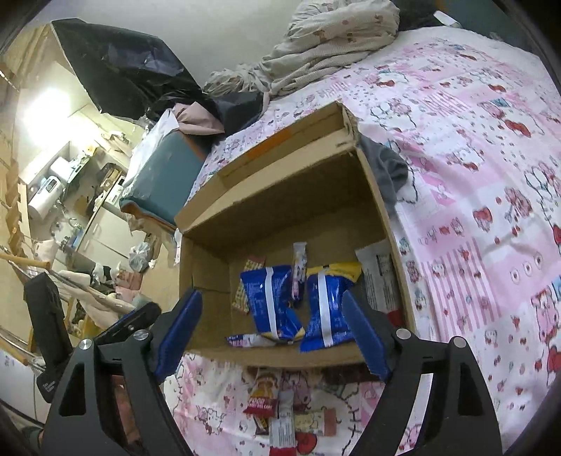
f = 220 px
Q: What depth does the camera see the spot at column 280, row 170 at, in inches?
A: 10.6 inches
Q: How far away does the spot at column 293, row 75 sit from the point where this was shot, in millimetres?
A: 711 millimetres
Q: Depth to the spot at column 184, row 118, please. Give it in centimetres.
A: 84.3 centimetres
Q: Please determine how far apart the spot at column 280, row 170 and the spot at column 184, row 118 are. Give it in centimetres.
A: 84.2 centimetres
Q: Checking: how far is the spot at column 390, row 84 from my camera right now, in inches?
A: 15.2 inches
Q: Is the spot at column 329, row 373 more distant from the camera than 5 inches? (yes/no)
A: yes
